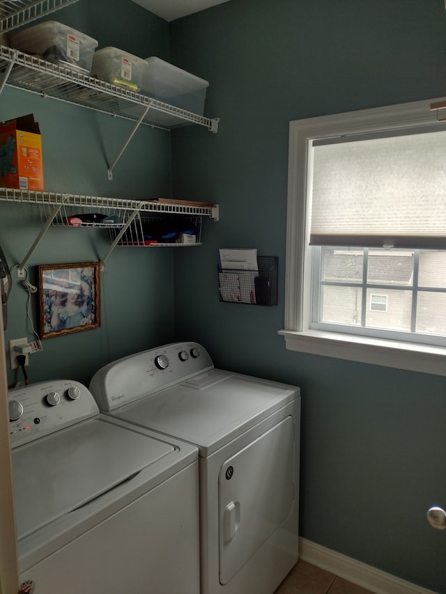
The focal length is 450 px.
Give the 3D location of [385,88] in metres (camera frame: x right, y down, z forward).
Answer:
(0.66, -0.84, 1.81)

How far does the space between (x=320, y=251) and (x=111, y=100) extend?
117 centimetres

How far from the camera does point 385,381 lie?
195 centimetres

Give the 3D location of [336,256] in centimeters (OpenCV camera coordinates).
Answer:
(53, -19, 212)

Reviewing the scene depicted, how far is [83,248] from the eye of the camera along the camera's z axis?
2.04 m

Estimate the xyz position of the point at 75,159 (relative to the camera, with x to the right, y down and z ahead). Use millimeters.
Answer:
(-650, -605, 1976)

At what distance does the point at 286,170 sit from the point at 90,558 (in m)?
1.71

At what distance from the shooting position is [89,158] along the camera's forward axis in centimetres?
204

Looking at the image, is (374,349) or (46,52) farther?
(374,349)

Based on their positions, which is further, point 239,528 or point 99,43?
point 99,43

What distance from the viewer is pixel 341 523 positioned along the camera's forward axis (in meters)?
2.13

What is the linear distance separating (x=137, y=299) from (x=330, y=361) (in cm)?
103

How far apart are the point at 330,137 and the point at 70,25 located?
3.96 feet

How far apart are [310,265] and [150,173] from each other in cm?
98

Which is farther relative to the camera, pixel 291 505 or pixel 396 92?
pixel 291 505

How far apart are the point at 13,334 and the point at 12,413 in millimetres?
381

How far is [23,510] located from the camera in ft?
3.88

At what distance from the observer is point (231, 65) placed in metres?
2.22

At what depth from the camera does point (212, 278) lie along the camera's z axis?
242cm

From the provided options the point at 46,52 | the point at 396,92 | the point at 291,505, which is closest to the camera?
the point at 46,52

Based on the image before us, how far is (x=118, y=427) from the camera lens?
5.55 feet

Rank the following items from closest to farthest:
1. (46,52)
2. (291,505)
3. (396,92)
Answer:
(46,52) < (396,92) < (291,505)

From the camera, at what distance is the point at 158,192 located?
2.45 meters
